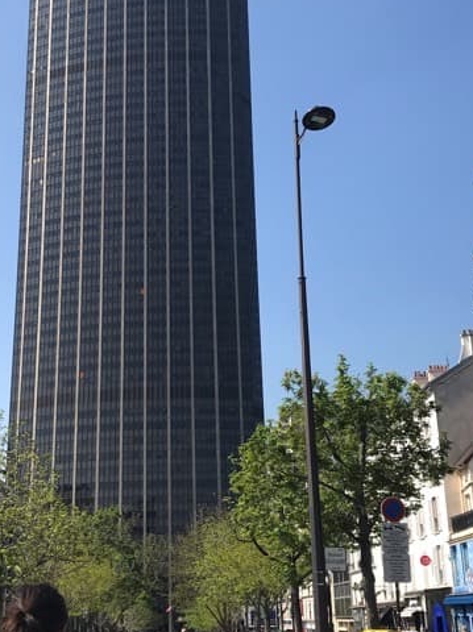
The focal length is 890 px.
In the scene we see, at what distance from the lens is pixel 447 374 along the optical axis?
51568 millimetres

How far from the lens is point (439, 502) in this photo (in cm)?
4971

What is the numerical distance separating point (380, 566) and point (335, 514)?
3797 cm

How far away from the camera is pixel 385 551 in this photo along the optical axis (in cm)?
1571

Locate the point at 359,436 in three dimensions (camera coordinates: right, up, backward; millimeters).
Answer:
(3099, -3071, -23179)

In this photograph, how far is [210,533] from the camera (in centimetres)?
5570

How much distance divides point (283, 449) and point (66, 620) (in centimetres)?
2135

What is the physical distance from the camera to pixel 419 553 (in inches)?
2083

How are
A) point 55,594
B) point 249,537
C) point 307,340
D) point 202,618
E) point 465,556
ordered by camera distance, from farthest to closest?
point 202,618 → point 465,556 → point 249,537 → point 307,340 → point 55,594

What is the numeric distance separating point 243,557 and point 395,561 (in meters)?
25.9

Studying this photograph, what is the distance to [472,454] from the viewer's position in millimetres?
47360

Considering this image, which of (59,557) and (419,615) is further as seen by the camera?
(419,615)

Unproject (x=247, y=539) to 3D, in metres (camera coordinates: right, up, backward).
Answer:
(0.39, -9.01, -36.43)

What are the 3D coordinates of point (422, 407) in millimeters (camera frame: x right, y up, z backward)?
(4836, -2391, -23914)

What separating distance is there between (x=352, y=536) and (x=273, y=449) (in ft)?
9.95

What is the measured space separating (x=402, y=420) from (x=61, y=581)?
2411cm

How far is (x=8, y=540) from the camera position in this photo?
107ft

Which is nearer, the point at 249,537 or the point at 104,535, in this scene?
the point at 249,537

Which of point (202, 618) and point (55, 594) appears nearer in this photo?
point (55, 594)

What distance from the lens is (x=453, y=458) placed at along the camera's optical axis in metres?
50.9

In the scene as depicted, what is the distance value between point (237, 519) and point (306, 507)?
10287 millimetres

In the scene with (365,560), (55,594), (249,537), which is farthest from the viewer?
(249,537)

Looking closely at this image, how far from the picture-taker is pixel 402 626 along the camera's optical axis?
55.4 m
